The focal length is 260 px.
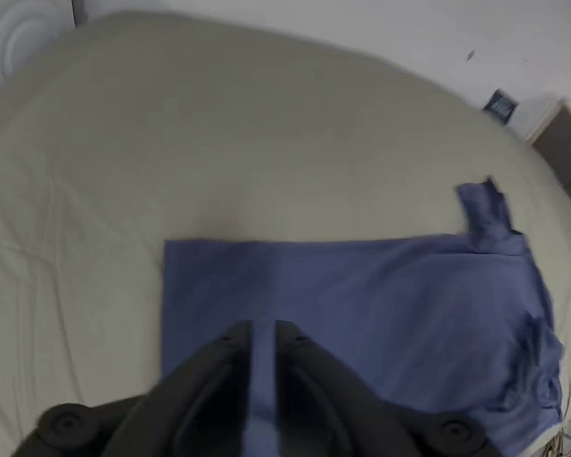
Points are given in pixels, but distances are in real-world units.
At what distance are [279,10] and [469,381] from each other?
1.075m

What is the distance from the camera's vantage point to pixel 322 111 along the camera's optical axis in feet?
1.431

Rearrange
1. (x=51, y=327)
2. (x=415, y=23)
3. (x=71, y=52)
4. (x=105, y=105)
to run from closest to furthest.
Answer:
1. (x=51, y=327)
2. (x=105, y=105)
3. (x=71, y=52)
4. (x=415, y=23)

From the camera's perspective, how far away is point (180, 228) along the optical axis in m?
0.258

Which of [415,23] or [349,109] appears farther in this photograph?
[415,23]

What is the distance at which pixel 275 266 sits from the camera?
0.265m

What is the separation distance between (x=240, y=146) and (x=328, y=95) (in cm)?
26.0

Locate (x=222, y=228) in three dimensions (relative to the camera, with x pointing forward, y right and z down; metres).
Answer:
(0.270, -0.067, 0.000)

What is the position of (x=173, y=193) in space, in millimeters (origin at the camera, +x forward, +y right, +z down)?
(277, -127, -40)

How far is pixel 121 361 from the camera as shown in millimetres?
180

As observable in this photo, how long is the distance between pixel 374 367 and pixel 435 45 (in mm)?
1075

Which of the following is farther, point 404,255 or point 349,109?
point 349,109

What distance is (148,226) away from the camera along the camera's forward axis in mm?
250

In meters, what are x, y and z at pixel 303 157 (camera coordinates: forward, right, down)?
(0.356, 0.025, -0.099)

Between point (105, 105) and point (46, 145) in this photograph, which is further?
point (105, 105)

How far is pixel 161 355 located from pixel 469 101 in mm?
1325

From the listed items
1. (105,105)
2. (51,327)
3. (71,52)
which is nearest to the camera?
(51,327)

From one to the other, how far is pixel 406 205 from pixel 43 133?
1.881 ft

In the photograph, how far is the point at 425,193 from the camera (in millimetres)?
389

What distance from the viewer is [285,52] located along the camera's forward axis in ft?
1.872

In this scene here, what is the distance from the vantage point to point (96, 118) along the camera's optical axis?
305 mm

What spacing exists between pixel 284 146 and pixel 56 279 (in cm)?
33.2

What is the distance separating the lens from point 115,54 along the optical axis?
41.4 centimetres
